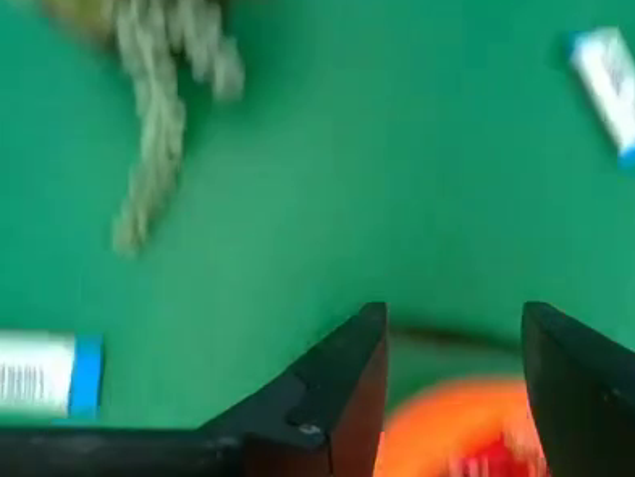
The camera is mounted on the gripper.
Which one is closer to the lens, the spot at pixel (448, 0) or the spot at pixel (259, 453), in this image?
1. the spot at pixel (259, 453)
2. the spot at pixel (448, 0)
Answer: 1. the spot at pixel (259, 453)
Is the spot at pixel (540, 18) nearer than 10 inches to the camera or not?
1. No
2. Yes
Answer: 1. No
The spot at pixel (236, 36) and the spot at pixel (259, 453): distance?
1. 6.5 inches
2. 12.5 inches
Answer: 2. 12.5 inches
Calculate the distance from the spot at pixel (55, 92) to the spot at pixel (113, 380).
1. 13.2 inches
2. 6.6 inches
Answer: 2. 6.6 inches
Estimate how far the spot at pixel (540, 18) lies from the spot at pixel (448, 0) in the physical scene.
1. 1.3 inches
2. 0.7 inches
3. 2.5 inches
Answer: 3. 2.5 inches
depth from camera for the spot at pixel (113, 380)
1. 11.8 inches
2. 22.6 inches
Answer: 1. 11.8 inches
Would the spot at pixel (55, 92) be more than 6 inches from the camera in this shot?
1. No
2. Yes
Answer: 2. Yes
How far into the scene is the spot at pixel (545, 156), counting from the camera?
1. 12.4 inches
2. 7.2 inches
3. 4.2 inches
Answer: 1. 12.4 inches
